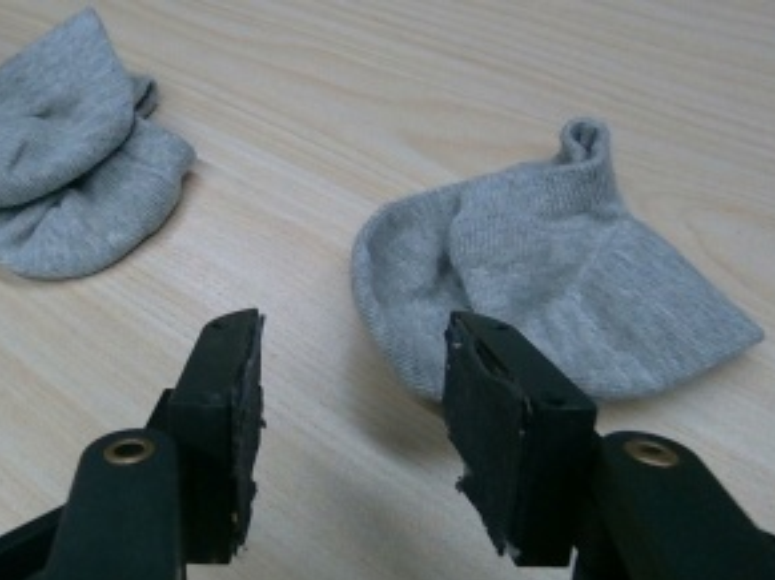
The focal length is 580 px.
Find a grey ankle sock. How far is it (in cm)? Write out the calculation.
Position in the image: (563, 270)
Edge pixels: (493, 173), (595, 396)
Apparent size = sqrt((595 - 493)**2 + (396 - 173)**2) = 245 px
Actual size ~ 6.5 cm
Distance from the camera = focal length * actual size / apparent size = 580 * 6.5 / 245 = 15.4 cm
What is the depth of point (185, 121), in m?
0.210
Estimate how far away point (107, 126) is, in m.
0.182
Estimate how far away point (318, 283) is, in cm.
16.8
